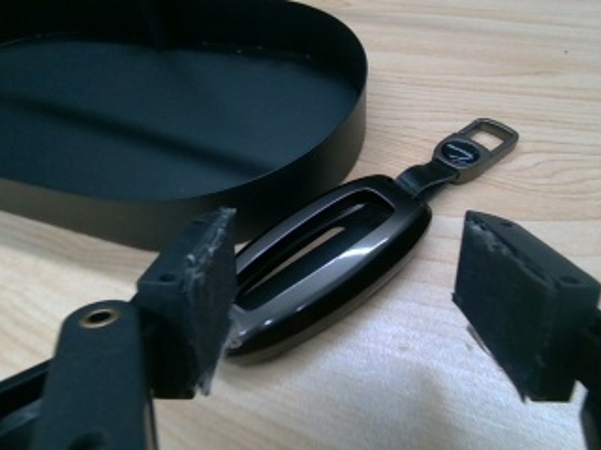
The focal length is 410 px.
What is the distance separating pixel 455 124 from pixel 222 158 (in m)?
0.11

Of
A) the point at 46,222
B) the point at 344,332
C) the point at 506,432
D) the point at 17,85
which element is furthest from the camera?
the point at 17,85

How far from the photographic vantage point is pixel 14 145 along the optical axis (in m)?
0.22

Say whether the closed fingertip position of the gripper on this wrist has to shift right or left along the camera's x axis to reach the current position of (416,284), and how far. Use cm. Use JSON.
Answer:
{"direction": "right", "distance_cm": 2.8}

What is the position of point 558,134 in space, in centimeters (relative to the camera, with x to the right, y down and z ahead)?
(11.7, -4.1, 18.0)

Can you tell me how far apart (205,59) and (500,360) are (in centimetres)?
24.0

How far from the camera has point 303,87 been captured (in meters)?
0.23

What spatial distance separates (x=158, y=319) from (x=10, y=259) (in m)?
0.14

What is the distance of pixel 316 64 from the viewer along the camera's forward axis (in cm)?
23.2

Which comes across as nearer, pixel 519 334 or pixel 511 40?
pixel 519 334

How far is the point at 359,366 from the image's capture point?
12.5 centimetres

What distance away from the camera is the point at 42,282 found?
0.531 ft

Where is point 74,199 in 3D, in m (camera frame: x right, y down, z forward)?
(-0.081, -0.009, 0.148)

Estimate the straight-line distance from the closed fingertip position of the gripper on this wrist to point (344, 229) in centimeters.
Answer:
3.3

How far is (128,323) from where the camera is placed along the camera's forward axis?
6.5cm

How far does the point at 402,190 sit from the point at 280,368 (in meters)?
0.08

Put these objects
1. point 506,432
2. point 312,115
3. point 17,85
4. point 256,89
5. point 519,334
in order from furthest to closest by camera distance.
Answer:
1. point 17,85
2. point 256,89
3. point 312,115
4. point 506,432
5. point 519,334

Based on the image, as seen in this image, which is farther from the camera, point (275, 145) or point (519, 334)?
point (275, 145)

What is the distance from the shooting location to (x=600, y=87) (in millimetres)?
199

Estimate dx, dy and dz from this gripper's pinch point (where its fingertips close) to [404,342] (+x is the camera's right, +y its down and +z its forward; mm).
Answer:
(21, 31, 16)

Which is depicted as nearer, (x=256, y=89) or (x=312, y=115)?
(x=312, y=115)

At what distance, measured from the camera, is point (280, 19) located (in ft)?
0.76

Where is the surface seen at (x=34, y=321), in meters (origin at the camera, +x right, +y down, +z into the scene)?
(-0.097, 0.035, 0.151)

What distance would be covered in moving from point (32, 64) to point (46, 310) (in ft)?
0.66

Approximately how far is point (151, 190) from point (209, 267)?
12.2 centimetres

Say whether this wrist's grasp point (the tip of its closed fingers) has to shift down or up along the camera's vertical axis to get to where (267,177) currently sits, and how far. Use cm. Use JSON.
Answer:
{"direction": "up", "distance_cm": 2.3}

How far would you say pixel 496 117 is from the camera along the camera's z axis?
7.56 inches
